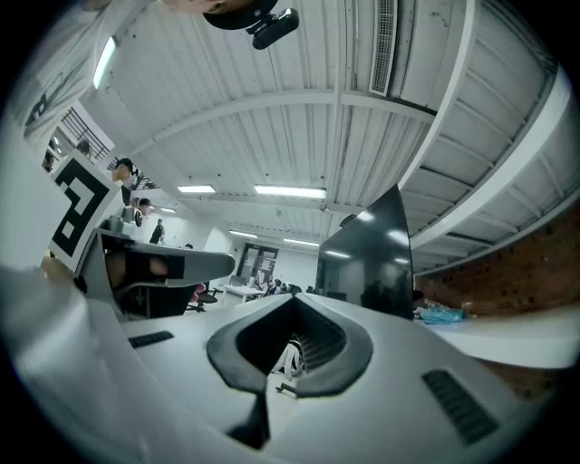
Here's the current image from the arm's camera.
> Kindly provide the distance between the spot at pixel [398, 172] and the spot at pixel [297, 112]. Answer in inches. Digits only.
61.9
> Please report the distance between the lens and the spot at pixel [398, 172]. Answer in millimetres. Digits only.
1599
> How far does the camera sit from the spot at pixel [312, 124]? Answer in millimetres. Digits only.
1366
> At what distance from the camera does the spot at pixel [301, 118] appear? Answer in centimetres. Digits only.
131.8
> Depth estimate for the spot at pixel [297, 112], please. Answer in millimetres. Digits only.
1263
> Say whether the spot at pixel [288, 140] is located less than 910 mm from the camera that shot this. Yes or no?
no
